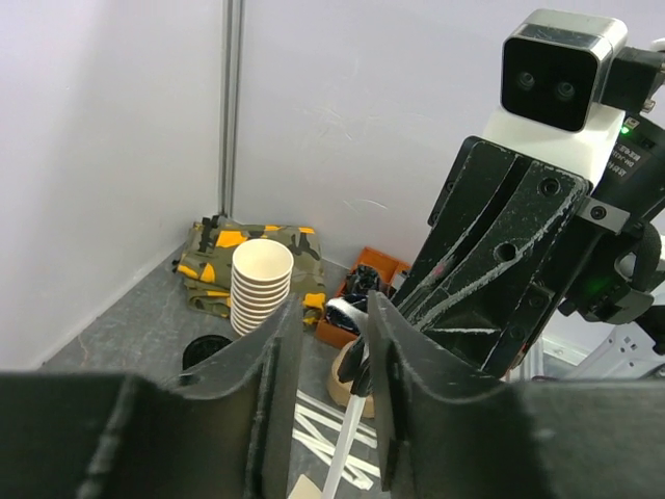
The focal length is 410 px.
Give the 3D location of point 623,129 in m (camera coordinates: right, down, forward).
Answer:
(0.159, -0.067, 0.224)

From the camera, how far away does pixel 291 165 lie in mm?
912

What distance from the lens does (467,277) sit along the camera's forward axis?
0.560 feet

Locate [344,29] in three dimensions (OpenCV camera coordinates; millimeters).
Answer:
(11, -391, 715)

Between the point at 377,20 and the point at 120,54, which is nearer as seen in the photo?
the point at 120,54

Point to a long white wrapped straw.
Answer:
[345,446]

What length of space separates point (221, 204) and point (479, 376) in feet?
3.33

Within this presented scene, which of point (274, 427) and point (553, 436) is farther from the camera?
point (274, 427)

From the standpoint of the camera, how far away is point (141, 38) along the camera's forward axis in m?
0.60

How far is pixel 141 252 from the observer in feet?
2.63

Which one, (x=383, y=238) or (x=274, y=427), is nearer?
(x=274, y=427)

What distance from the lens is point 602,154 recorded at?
0.19 meters

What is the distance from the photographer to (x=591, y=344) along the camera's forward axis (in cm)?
89.3

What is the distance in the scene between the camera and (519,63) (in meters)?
0.18

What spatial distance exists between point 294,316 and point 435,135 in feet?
2.34

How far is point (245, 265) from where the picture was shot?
1.921 ft

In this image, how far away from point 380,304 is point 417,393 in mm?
65

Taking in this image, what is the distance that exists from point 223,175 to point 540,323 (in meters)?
0.88
